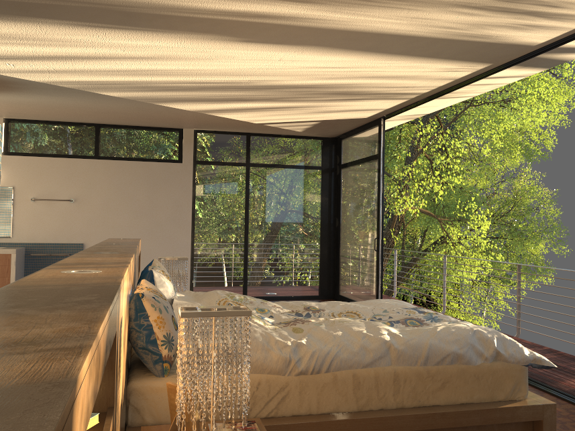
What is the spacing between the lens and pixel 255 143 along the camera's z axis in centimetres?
884

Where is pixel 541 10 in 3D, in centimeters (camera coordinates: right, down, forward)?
(142, -114, 321)

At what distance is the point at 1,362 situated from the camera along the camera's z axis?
2.66 ft

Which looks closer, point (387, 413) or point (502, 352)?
point (387, 413)

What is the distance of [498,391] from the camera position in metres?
3.01

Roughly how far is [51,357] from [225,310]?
123 centimetres

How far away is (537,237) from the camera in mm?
18260

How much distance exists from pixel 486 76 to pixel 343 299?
434 cm

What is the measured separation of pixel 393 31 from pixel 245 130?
16.4 feet

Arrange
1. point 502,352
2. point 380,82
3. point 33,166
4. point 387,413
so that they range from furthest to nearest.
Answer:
1. point 33,166
2. point 380,82
3. point 502,352
4. point 387,413

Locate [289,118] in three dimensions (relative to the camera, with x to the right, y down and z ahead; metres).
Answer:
(0.02, -1.05, 6.40)

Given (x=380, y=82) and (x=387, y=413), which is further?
(x=380, y=82)

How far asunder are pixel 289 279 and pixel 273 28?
6.28m

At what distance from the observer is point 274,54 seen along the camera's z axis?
11.5 ft

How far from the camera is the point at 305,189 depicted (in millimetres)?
9010

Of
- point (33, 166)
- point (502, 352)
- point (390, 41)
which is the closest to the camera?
point (502, 352)

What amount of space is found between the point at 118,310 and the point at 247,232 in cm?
709

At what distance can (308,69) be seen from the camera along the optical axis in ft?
13.2

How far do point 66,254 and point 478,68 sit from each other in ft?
19.1

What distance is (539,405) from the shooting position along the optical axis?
296 centimetres

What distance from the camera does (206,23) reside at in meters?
2.76

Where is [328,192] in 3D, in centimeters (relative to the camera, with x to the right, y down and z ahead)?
(63, -36, 909)

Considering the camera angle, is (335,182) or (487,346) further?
(335,182)
